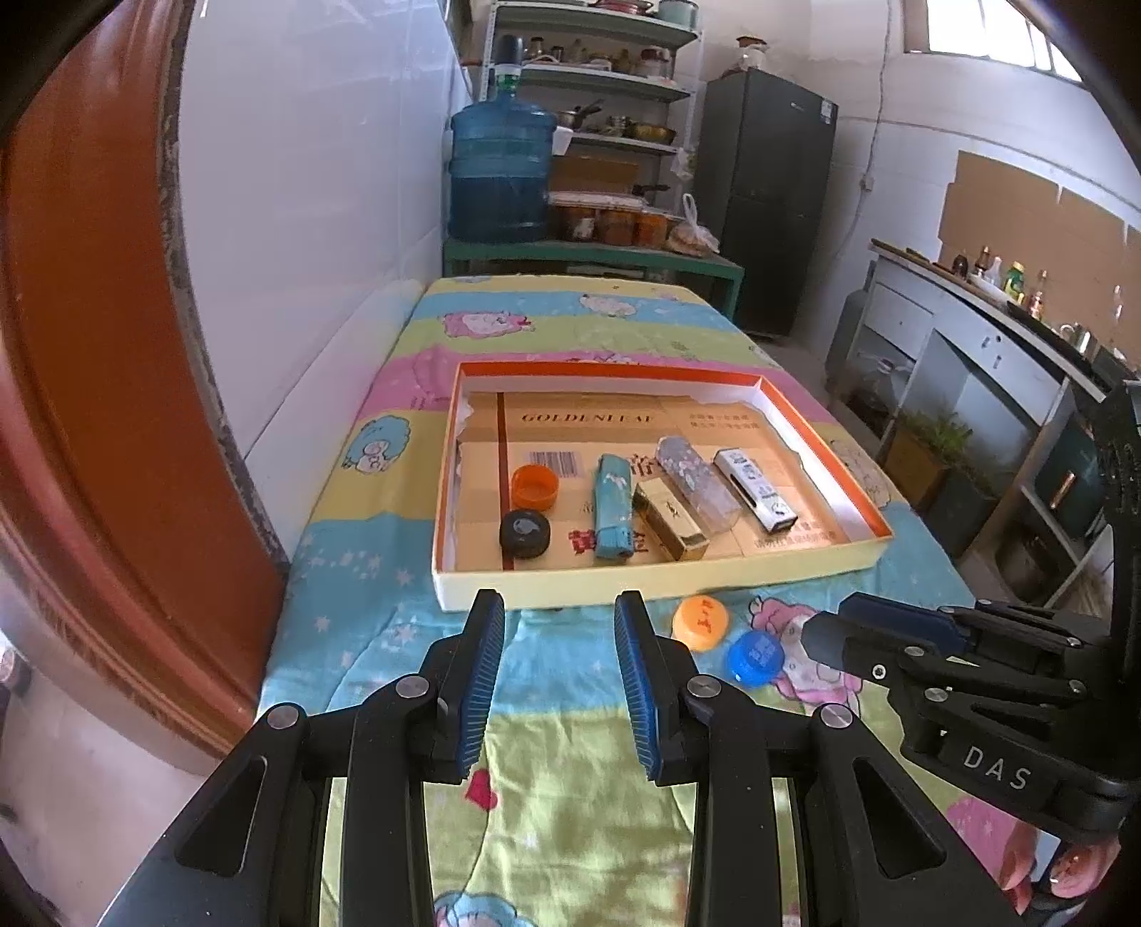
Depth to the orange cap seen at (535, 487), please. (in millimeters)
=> Approximately 287 millimeters.
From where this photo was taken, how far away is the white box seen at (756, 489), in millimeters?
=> Somewhere near 297 millimeters.
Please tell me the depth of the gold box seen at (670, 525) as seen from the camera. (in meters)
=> It's roughly 0.257 meters from the lens.
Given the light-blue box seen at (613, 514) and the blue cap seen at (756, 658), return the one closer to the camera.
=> the blue cap
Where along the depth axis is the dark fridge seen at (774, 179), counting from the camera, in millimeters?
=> The camera is 1561 millimeters from the dark fridge seen at (774, 179).
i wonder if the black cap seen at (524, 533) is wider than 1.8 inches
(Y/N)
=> N.
